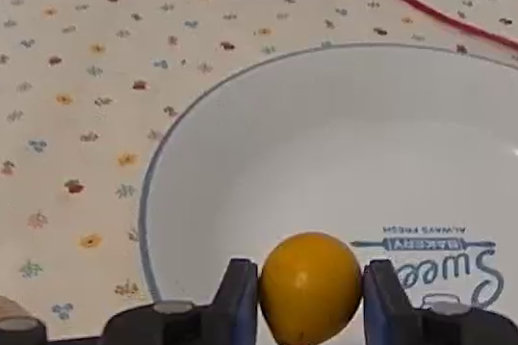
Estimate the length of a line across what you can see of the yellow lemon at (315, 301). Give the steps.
Physical size ≈ 2.4 cm
Edge pixels: (289, 237), (330, 338)
Size in pixels = √((330 − 289)² + (338 − 237)²) = 109 px
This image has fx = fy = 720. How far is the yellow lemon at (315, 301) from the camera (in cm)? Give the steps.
Distance from the camera = focal length × physical size / size in pixels = 720 × 2.4 / 109 = 15.9 cm
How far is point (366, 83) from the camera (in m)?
0.30
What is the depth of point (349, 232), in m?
0.26
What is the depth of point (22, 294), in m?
0.22
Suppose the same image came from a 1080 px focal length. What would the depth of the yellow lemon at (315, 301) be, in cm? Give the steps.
Distance from the camera = focal length × physical size / size in pixels = 1080 × 2.4 / 109 = 23.8 cm
